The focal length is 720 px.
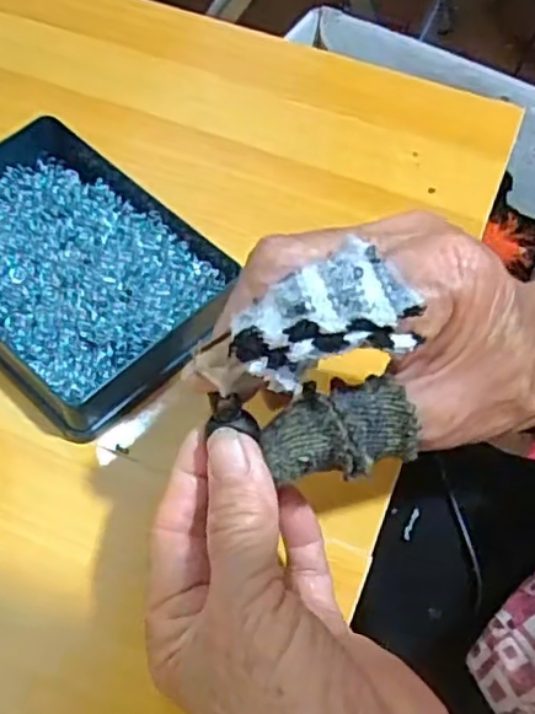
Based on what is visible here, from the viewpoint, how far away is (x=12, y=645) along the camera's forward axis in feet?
0.881

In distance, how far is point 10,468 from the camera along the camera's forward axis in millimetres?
311

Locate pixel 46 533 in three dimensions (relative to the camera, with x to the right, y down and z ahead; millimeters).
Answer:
(-95, 75, 296)

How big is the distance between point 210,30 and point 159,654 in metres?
0.395

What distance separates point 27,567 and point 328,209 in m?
0.248

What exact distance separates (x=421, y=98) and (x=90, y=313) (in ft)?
0.805

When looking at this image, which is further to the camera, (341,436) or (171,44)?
(171,44)

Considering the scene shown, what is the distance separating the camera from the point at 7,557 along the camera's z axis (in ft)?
0.947

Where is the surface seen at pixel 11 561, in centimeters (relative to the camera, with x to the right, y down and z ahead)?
(-10.7, 8.5, 28.8)

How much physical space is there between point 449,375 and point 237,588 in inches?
3.62

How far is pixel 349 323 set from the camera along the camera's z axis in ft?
0.673

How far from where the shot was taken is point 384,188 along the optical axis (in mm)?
421

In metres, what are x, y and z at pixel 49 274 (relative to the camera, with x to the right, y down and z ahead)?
(-0.106, -0.039, 0.352)

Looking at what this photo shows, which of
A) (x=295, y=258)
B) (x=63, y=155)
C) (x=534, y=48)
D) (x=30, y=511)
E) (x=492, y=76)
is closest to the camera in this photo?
(x=295, y=258)

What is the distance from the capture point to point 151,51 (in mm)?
469

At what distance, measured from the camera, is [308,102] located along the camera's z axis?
453 millimetres

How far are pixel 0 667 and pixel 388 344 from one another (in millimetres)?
193

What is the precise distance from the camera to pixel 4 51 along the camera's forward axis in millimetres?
457

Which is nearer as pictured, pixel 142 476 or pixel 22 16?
pixel 142 476

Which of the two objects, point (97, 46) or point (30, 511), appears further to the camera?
point (97, 46)

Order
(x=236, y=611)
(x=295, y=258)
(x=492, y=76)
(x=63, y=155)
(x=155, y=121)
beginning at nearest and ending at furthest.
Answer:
(x=236, y=611)
(x=295, y=258)
(x=63, y=155)
(x=155, y=121)
(x=492, y=76)

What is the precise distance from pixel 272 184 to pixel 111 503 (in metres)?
0.203

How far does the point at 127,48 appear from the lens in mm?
466
